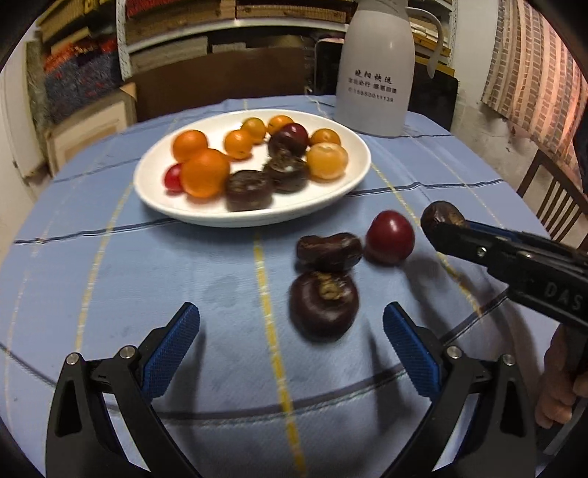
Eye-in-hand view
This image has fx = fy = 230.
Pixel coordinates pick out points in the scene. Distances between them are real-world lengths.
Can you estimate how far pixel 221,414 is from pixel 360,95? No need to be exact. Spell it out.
forty-three centimetres
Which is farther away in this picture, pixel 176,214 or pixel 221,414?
pixel 176,214
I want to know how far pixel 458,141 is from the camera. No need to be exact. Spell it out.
thirty-six centimetres
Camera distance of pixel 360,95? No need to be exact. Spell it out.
thirty-one centimetres
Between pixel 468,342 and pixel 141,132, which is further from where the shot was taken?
pixel 141,132
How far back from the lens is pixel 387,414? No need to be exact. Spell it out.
nine centimetres
